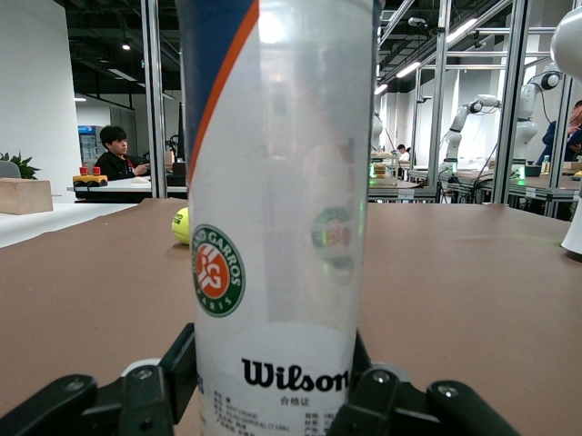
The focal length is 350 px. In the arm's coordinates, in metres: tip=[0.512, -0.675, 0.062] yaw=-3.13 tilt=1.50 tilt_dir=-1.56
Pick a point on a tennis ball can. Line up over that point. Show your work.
Tennis ball can: at (277, 73)
Going straight down, the gripper lands: below the image
Gap right in the image ≈ 0.006 m
Gap up in the image ≈ -0.051 m, after correcting for the viewing angle (in raw pixels, the point is above the landing spot)
Image right, in the arm's axes = (cos(yaw), sin(yaw)) = (cos(-3.13), sin(-3.13)) = (-1.000, -0.012)
Image up, in the arm's axes = (-sin(yaw), cos(yaw)) = (0.012, -1.000)
Move = gap right × image right + gap up × image up = 0.006 × (-1.000, -0.012) + (-0.051) × (0.012, -1.000) = (-0.007, 0.051) m
Target = tip + move = (0.512, -0.675) + (-0.007, 0.051) = (0.505, -0.624) m
Length of the move = √((-0.007)² + 0.051²) = 0.051 m
Lined up to begin with (within 0.02 m)? 0.051 ≥ 0.02, so no
